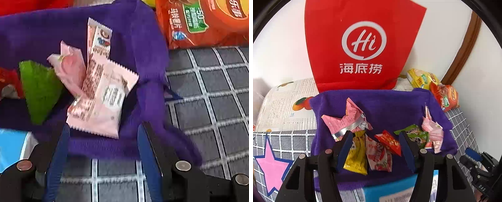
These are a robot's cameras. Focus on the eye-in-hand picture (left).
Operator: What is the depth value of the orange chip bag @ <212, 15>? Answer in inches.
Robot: 9.6 inches
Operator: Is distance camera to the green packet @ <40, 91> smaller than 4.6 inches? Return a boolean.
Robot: false
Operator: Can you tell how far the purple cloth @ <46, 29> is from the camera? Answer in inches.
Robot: 11.3 inches
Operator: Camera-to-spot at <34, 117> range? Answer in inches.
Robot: 8.1 inches
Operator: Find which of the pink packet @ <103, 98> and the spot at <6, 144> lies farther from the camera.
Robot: the pink packet @ <103, 98>
